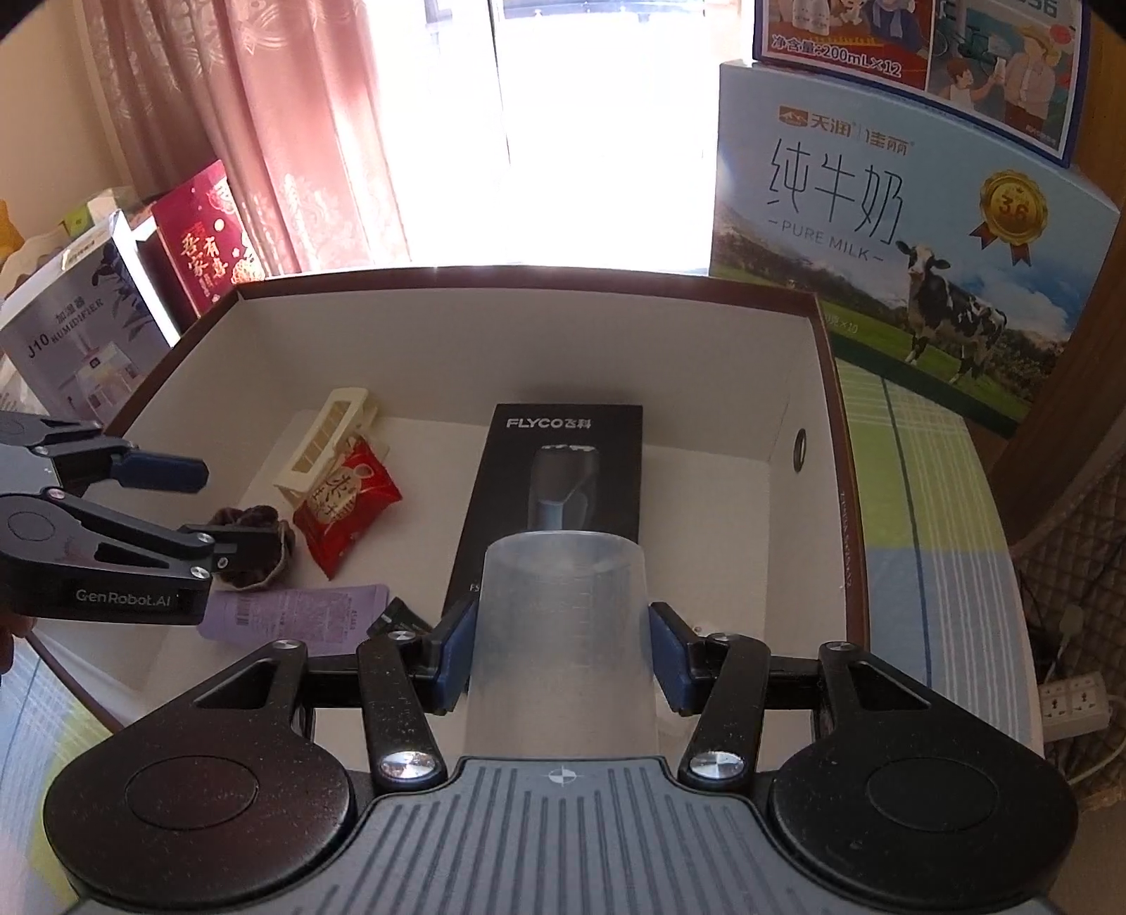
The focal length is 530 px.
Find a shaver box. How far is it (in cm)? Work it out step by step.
Pixel: (557, 465)
Endpoints: (469, 505), (639, 510)
Apparent size = sqrt((639 - 469)**2 + (510 - 505)**2) = 170 px
True size ~ 7.9 cm
Distance = focal length * true size / apparent size = 530 * 7.9 / 170 = 24.6 cm
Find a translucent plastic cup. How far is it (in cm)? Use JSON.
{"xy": [561, 681], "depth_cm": 11.2}
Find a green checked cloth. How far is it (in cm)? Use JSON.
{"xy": [948, 621], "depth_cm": 22.3}
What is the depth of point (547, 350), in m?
0.266
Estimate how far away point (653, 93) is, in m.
1.098
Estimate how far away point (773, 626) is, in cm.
22.0
